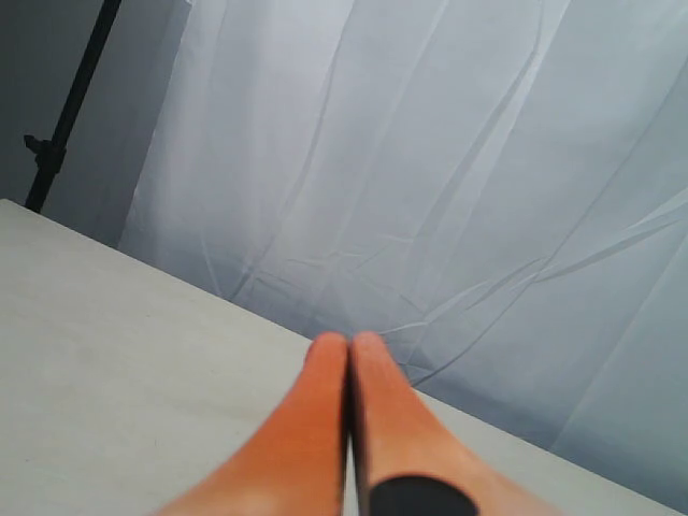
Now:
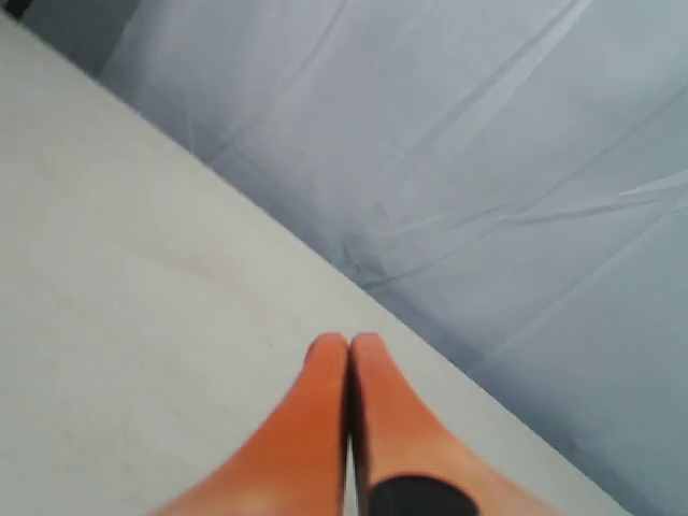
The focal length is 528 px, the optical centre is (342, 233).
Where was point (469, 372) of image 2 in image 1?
[548, 449]
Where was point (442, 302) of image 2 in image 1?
[497, 380]
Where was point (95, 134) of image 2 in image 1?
[120, 302]
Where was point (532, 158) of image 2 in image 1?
[540, 215]
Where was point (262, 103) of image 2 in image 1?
[271, 230]
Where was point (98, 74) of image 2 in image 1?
[115, 244]
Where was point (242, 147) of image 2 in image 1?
[261, 275]
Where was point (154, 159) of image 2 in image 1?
[178, 310]
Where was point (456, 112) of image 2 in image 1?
[452, 191]
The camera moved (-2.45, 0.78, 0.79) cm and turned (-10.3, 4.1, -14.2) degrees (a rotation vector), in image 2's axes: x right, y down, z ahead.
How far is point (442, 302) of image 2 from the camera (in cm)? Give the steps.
Match in image 1: (497, 380)
Lens distortion: small
With the camera's turn undone = (497, 380) rotated by (10.3, -4.1, 14.2) degrees = (425, 308)
Parallax in x = 425 − 442 = -17 px
Pixels from centre = 425 − 342 = 83 px
Depth = (focal length × move right − pixels from centre × move ahead) / parallax = (528 × (-2.45) − 83 × 0.79) / (-17) = (-1293.6 − 65.57) / (-17) = -1359.17 / (-17) = 80.0 cm
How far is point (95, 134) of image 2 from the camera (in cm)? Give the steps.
Match in image 1: (120, 302)
Lens distortion: small
With the camera's turn undone = (120, 302) rotated by (10.3, -4.1, 14.2) degrees = (75, 145)
Parallax in x = 75 − 95 = -20 px
Pixels from centre = 75 − 342 = -267 px
Depth = (focal length × move right − pixels from centre × move ahead) / parallax = (528 × (-2.45) − (-267) × 0.79) / (-20) = (-1293.6 − (-210.93)) / (-20) = -1082.67 / (-20) = 54.1 cm
